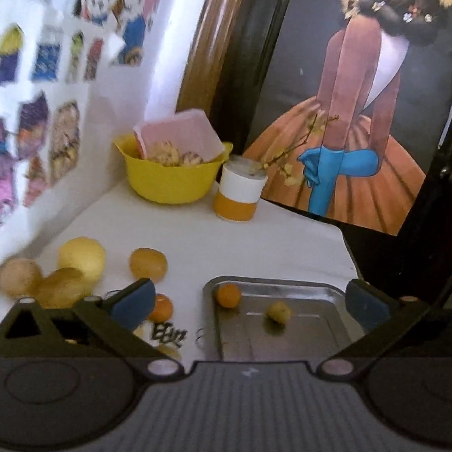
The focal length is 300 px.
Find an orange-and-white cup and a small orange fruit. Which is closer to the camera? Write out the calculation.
Orange-and-white cup: at (239, 191), depth ≈ 52.1 cm
Small orange fruit: at (229, 294), depth ≈ 34.2 cm
Compare the depths: 34.2 < 52.1
Closer: small orange fruit
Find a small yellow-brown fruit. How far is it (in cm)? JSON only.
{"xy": [279, 312], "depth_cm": 34.3}
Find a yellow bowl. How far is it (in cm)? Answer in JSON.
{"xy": [172, 181], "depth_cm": 47.6}
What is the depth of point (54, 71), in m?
0.245
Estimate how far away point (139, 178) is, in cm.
47.6
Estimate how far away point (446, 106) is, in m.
0.770
